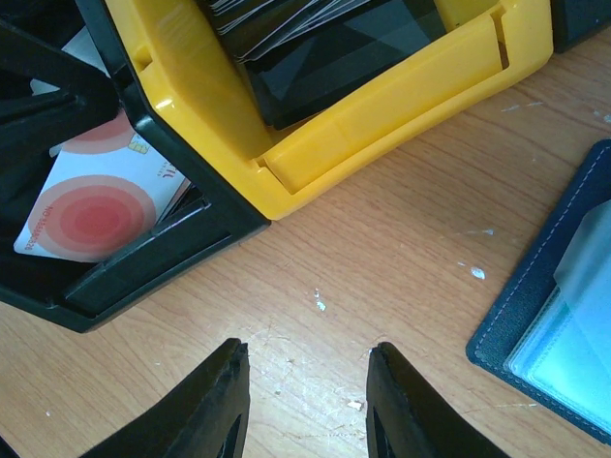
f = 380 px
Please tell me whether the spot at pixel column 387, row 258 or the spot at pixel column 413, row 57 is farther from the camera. spot at pixel column 387, row 258
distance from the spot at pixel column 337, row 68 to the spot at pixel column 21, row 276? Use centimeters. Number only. 17.1
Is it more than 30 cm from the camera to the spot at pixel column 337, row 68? No
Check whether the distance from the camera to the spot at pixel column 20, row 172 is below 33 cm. Yes
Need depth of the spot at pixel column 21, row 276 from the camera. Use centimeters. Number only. 16.9
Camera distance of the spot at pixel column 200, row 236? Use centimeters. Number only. 16.3
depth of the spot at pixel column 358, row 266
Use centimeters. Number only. 17.9
